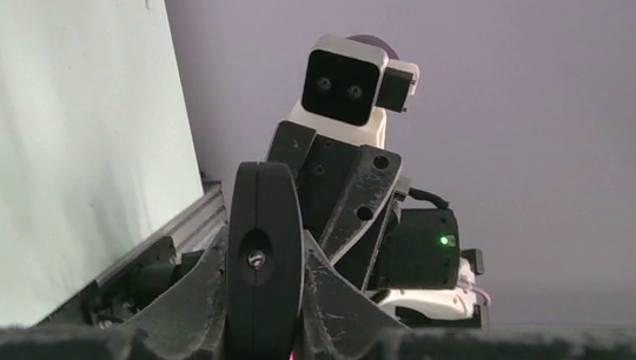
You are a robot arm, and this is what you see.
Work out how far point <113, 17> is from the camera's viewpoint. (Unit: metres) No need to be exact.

Approx. 0.64 metres.

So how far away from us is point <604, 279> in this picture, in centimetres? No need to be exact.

Approx. 83 centimetres.

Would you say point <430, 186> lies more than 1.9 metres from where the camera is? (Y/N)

N.

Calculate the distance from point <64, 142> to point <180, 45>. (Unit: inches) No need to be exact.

Approx. 14 inches.

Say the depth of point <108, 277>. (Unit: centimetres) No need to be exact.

Approx. 58 centimetres.

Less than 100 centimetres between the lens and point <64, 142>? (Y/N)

Y.

